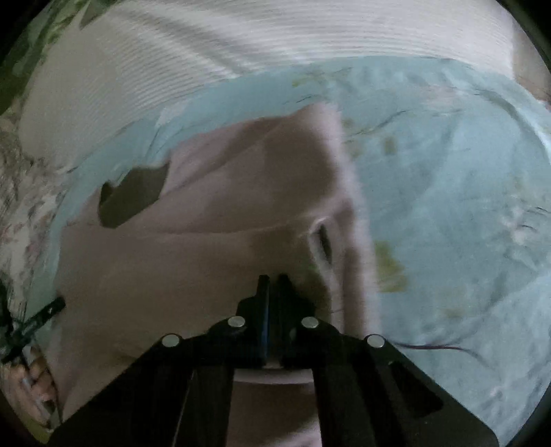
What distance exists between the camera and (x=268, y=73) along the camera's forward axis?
26.3 cm

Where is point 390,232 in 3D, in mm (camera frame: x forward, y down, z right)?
(116, 3, 71)

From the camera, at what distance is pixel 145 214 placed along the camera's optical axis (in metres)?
0.193

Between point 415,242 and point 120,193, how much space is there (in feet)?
1.052

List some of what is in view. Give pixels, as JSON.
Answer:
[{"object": "striped white cover", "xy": [240, 45]}]

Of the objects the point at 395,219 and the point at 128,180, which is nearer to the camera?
the point at 395,219

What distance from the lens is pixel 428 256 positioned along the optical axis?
102 mm

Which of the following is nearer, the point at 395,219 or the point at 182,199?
the point at 395,219

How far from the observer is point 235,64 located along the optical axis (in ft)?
0.874

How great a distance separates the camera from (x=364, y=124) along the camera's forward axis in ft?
0.520

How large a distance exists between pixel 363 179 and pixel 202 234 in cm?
12.4

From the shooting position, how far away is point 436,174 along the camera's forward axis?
0.391 feet

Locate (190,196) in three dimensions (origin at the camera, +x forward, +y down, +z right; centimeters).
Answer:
(18.2, -2.9, -7.6)

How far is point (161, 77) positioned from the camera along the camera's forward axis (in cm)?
26.4

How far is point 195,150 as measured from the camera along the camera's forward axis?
0.686 ft

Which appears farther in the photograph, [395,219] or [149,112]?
[149,112]

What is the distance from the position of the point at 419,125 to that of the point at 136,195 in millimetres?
310
